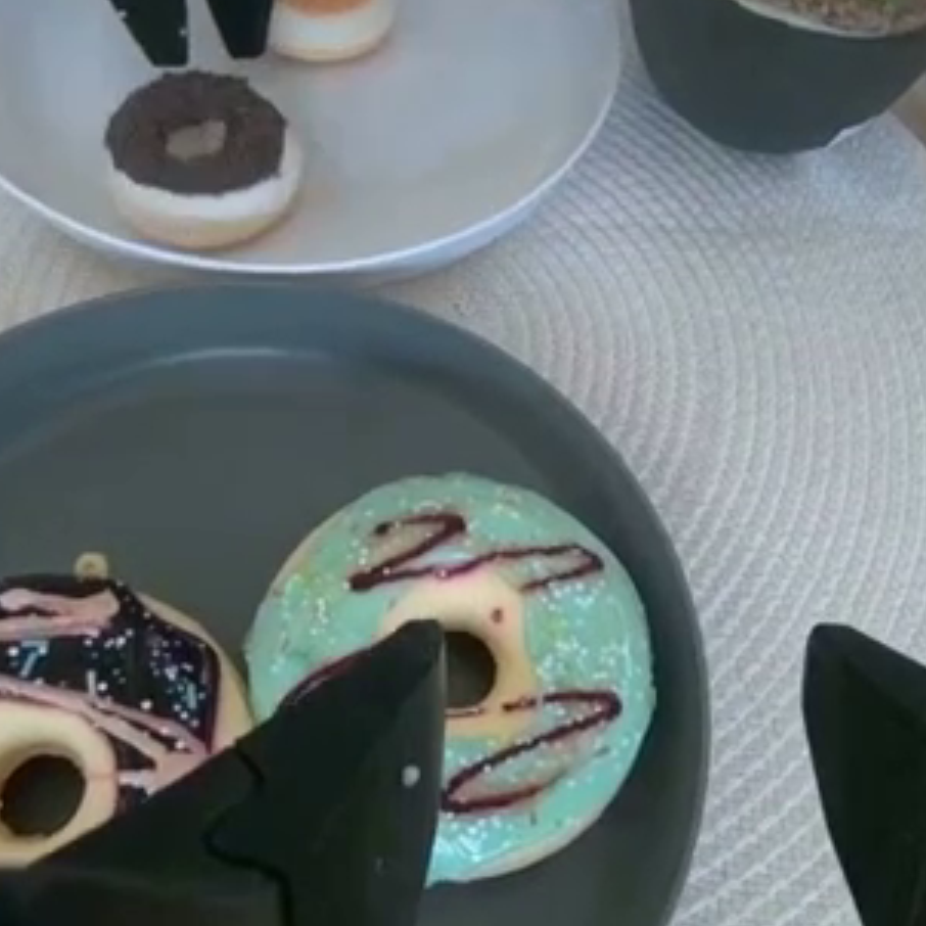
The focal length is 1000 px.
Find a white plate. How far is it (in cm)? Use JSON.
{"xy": [443, 124], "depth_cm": 29.3}
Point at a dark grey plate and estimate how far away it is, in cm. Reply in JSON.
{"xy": [157, 430], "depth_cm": 23.6}
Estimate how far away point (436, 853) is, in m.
0.182
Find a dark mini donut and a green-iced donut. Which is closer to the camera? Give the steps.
Dark mini donut: at (185, 102), depth: about 26.0 cm
Green-iced donut: at (452, 550), depth: about 20.4 cm
Comparison: 20.4 < 26.0
Closer to the camera: green-iced donut
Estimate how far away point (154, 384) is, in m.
0.239
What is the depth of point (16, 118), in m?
0.266
